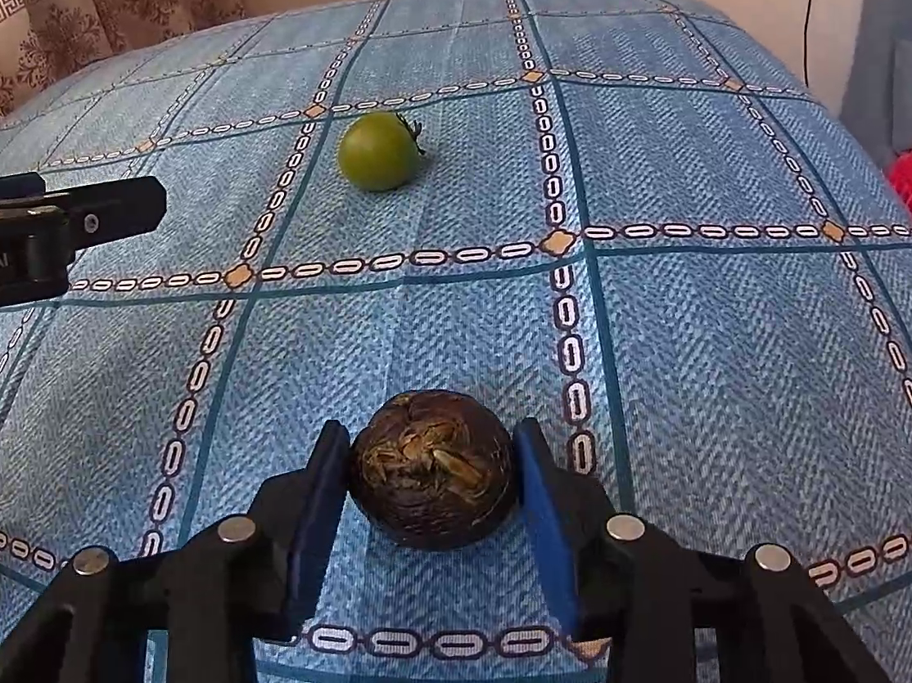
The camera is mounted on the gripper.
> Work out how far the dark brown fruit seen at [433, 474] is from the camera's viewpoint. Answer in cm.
10.4 centimetres.
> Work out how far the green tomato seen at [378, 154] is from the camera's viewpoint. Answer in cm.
20.3 centimetres.
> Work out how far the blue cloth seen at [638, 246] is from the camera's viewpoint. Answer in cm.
17.0 centimetres.
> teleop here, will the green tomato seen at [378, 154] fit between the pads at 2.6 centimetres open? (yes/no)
No.
